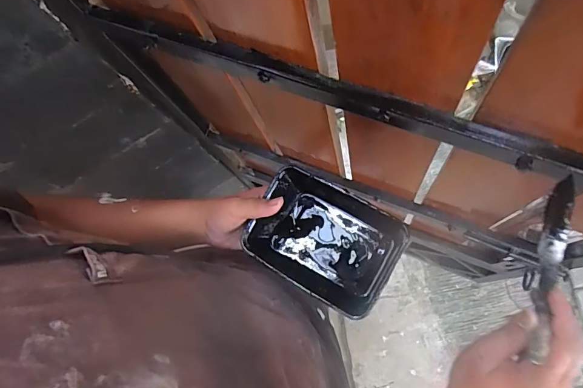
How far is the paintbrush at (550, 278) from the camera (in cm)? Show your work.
Opposite edges: (566, 176), (532, 362)
Real size parallel to the image plane ≈ 17.0 cm
Size in the image = √((566 − 532)² + (362 − 176)²) = 189 px
Focal length ≈ 380 px
Distance = focal length × real size ÷ size in the image = 380 × 17.0 ÷ 189 = 34.2 cm
